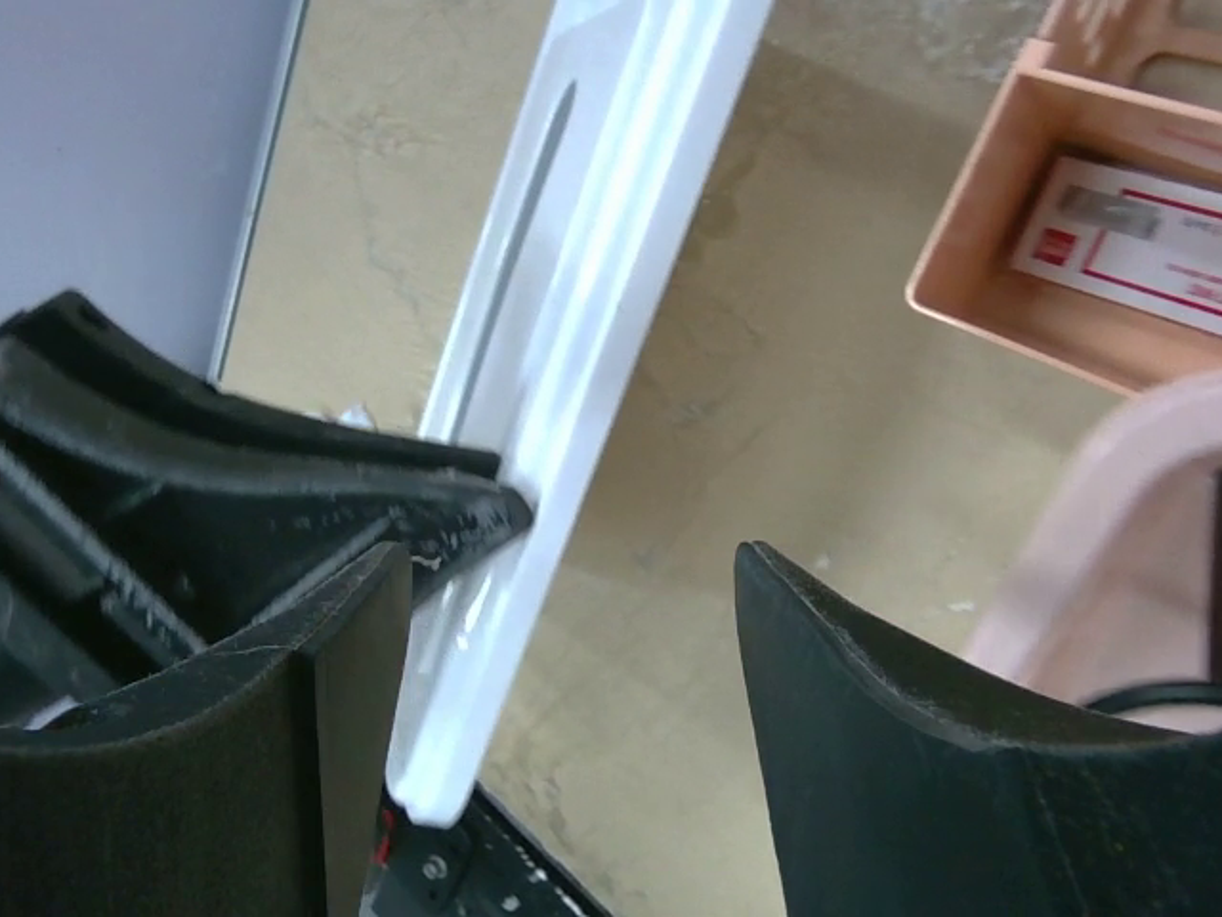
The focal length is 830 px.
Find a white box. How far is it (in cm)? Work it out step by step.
Position in the image: (1175, 249)
Edge pixels: (1142, 311), (1182, 183)
Apparent size = sqrt((1182 - 1142)^2 + (311 - 183)^2) = 134 px
Actual size ≈ 3.8 cm
Depth = focal length * actual size / apparent size = 830 * 3.8 / 134 = 23.5 cm
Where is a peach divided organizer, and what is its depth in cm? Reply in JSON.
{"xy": [1079, 106], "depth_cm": 21.0}
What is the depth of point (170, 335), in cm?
59.1
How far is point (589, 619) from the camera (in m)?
0.410
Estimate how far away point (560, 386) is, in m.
0.205
